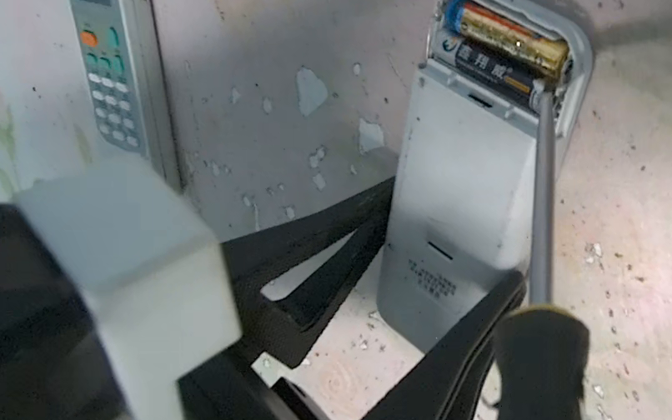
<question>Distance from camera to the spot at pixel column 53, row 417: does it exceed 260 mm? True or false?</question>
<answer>false</answer>
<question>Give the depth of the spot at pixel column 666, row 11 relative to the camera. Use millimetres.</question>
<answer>about 128 mm</answer>
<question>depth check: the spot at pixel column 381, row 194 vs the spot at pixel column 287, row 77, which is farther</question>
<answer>the spot at pixel column 287, row 77</answer>
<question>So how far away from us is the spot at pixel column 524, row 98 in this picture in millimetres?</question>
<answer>about 158 mm</answer>
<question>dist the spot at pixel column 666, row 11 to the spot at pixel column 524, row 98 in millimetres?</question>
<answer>about 47 mm</answer>
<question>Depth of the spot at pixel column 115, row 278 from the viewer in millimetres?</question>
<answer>about 106 mm</answer>
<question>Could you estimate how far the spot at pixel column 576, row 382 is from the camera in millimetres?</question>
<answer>about 88 mm</answer>
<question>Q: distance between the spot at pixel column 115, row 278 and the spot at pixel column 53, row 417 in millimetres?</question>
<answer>about 22 mm</answer>
